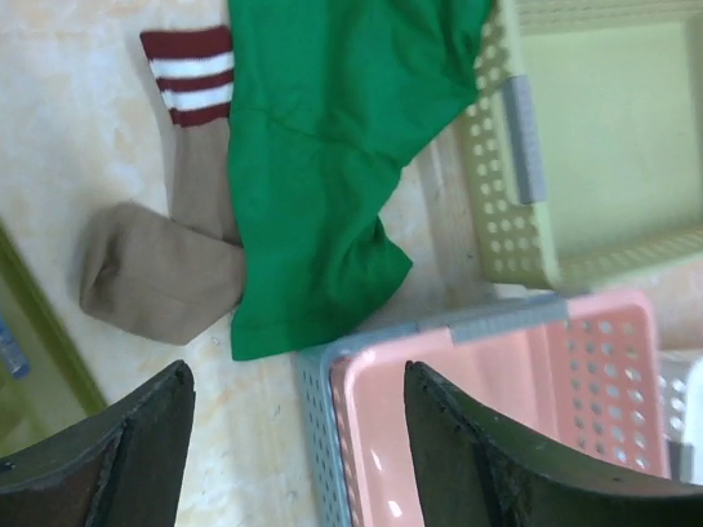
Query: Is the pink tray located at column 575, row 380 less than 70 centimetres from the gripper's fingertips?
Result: yep
